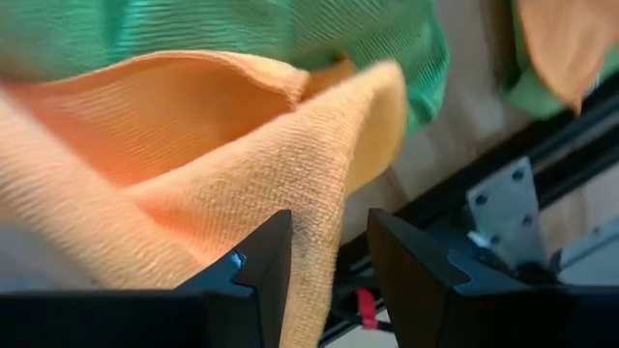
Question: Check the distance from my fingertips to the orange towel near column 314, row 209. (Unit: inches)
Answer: 0.4 inches

